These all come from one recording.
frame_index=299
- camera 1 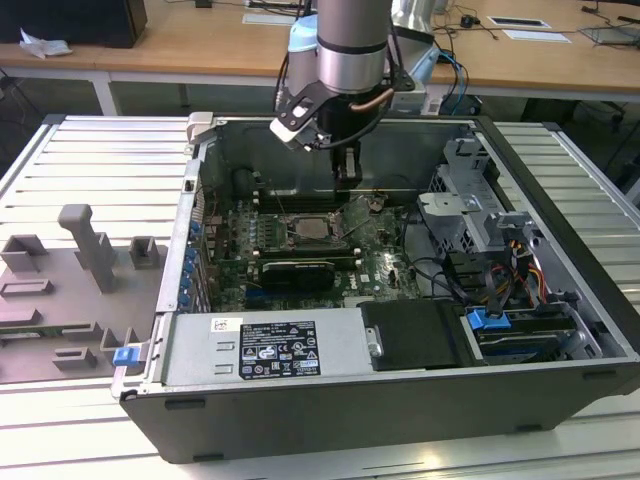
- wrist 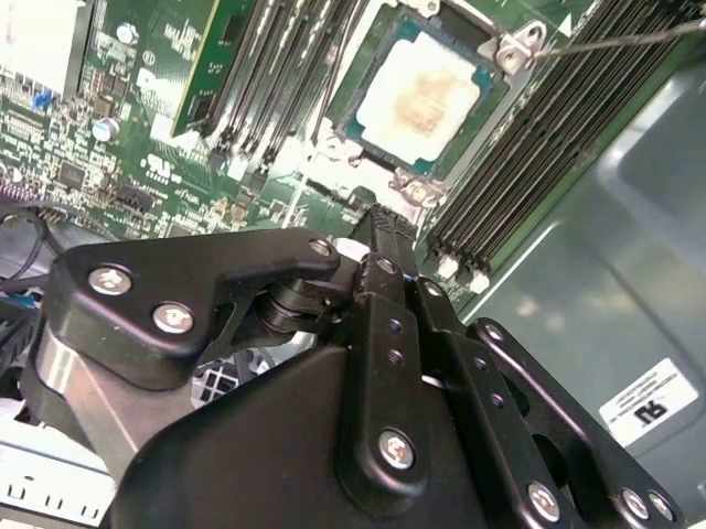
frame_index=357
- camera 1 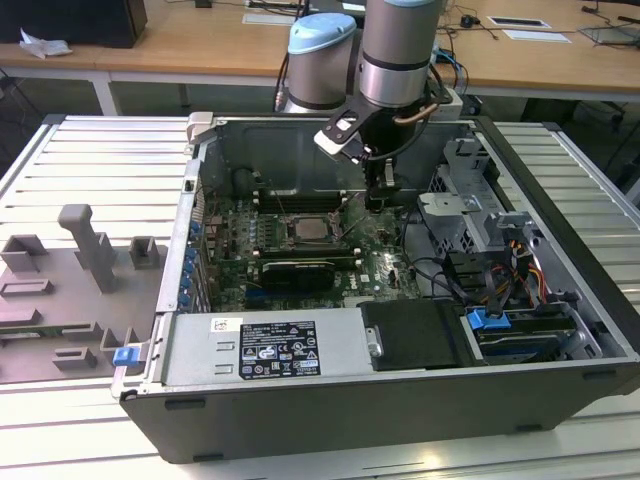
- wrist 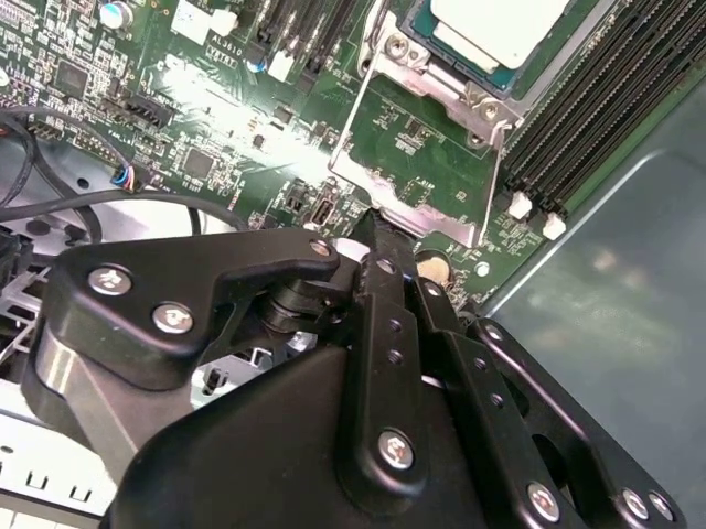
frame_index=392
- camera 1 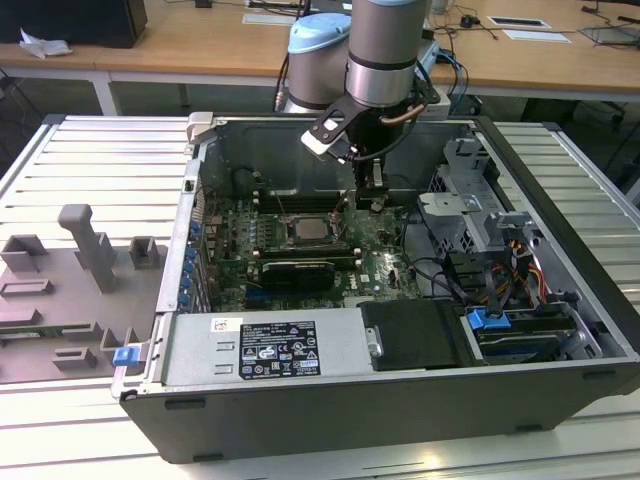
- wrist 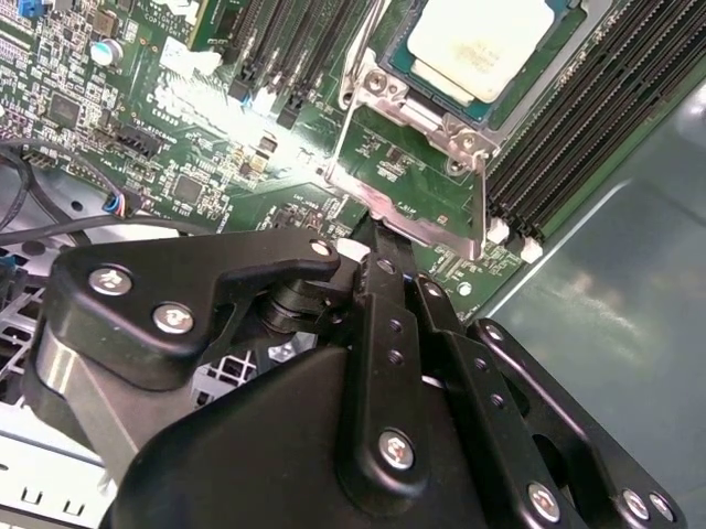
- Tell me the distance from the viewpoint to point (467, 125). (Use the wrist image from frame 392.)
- Around 0.183 m.
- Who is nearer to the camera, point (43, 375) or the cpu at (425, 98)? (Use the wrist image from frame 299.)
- The closer one is point (43, 375).
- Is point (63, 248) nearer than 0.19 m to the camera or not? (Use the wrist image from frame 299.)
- no
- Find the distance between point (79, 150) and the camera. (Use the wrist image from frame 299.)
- The depth is 0.210 m.
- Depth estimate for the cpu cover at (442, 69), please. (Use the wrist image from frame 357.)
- Depth: 0.170 m.
